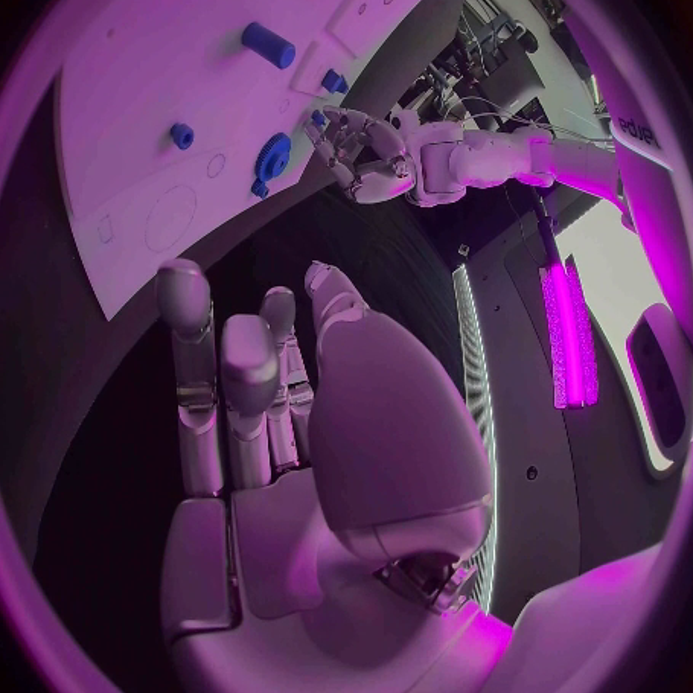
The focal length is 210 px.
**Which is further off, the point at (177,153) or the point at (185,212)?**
point at (185,212)

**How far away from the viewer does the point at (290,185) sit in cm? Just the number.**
35.3

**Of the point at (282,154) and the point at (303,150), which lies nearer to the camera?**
point at (282,154)

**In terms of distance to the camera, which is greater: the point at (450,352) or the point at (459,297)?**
point at (459,297)

